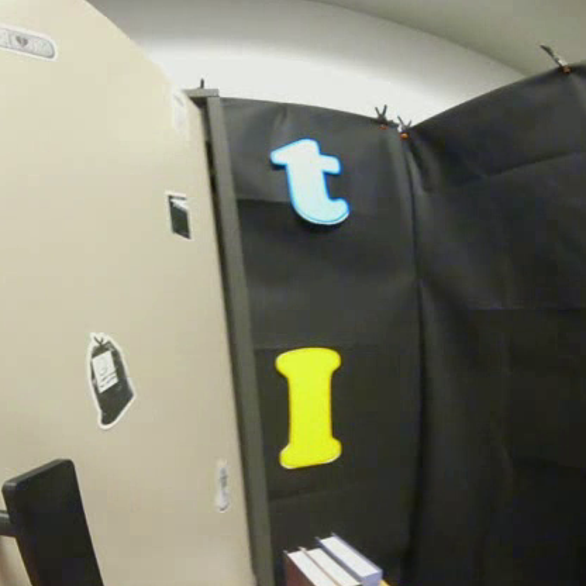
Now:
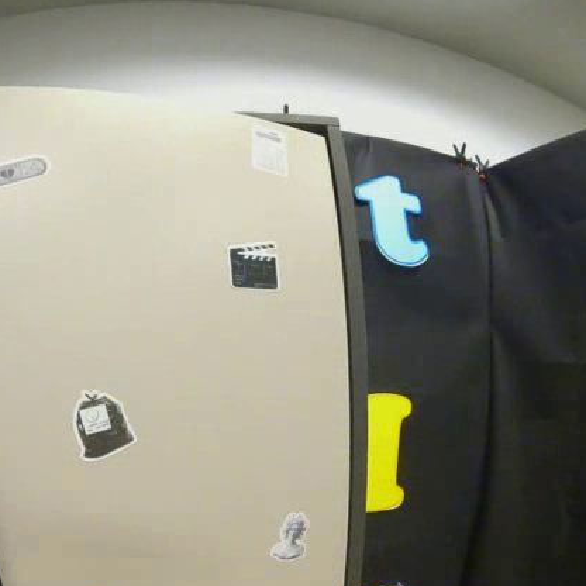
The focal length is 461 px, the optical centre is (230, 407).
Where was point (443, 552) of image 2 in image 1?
[387, 504]
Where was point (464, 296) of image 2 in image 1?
[387, 250]
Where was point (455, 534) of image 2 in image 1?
[398, 485]
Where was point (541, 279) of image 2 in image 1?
[464, 231]
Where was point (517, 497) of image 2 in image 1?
[456, 445]
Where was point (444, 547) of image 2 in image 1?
[387, 498]
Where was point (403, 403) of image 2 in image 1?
[331, 357]
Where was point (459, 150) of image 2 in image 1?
[381, 111]
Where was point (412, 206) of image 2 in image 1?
[330, 167]
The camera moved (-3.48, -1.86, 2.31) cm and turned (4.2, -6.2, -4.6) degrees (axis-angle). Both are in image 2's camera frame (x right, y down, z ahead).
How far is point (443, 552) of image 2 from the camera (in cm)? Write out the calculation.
Same point in image 1: (387, 504)
Lens distortion: too large to triangulate
Depth ≈ 94.1 cm
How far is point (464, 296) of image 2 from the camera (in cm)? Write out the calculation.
Same point in image 1: (387, 250)
Lens distortion: too large to triangulate
Depth ≈ 90.3 cm
